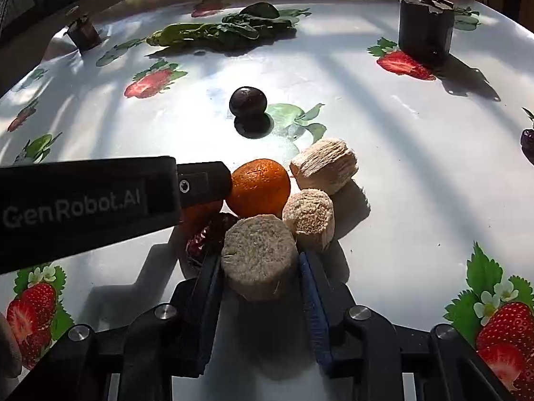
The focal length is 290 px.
To grasp the small dark fruit at (248, 103), what opening width is needed?
[A] 4.5 cm [B] 13.2 cm [C] 7.7 cm [D] 2.7 cm
D
